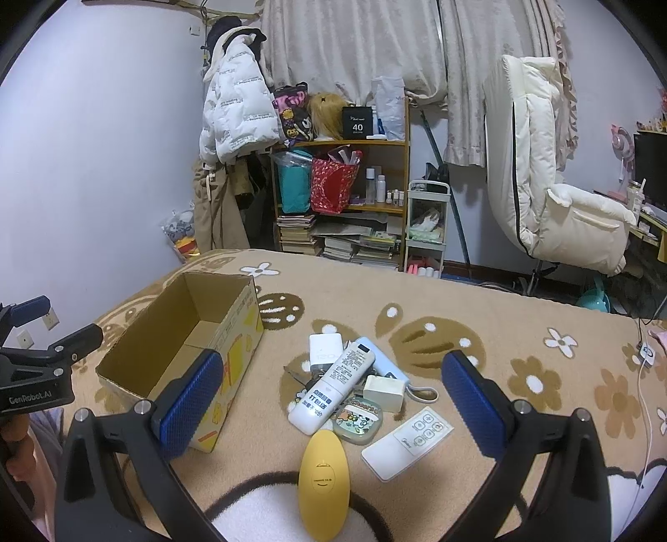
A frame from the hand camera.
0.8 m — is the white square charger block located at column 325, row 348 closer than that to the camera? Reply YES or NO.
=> YES.
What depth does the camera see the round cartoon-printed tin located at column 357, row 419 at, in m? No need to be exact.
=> 0.27 m.
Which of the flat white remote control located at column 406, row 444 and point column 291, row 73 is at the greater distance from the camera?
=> Point column 291, row 73.
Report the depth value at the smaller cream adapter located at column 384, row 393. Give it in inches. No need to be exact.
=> 11 in.
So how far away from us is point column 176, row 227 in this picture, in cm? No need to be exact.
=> 122 cm.
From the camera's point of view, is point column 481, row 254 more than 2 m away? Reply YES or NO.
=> NO.
